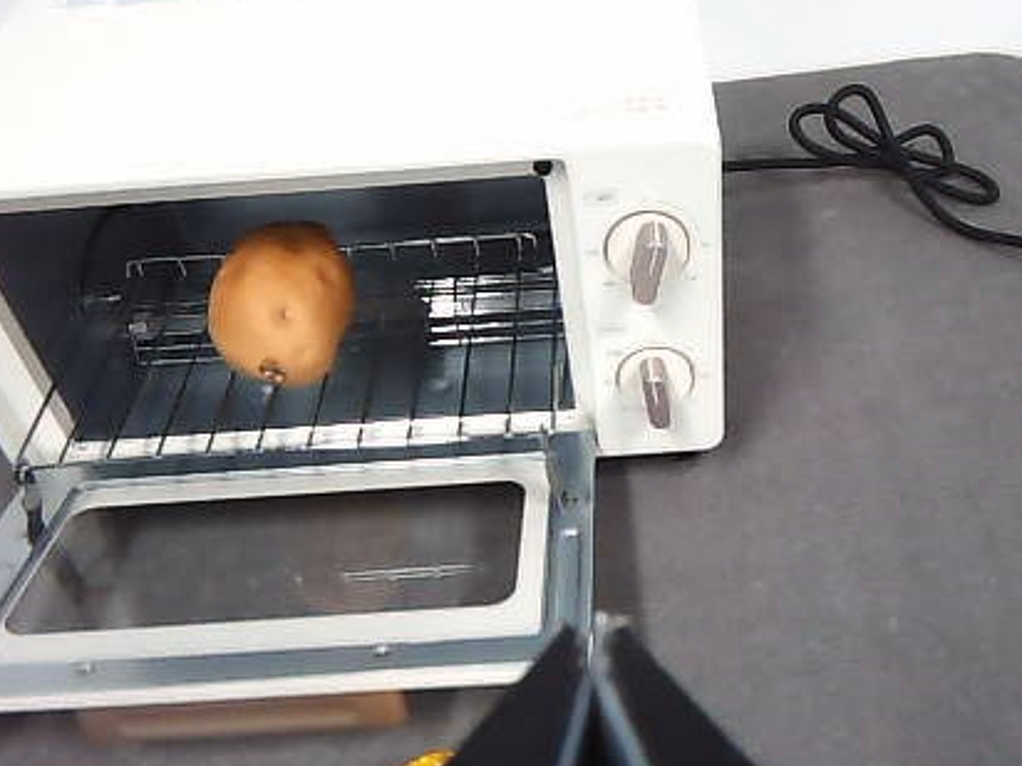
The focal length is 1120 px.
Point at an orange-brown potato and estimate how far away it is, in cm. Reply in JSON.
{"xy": [281, 296], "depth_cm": 51.0}
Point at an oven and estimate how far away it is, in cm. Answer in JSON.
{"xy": [217, 531], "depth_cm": 58.8}
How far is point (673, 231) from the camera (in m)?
0.47
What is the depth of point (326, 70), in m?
0.51
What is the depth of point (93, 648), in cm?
48.2
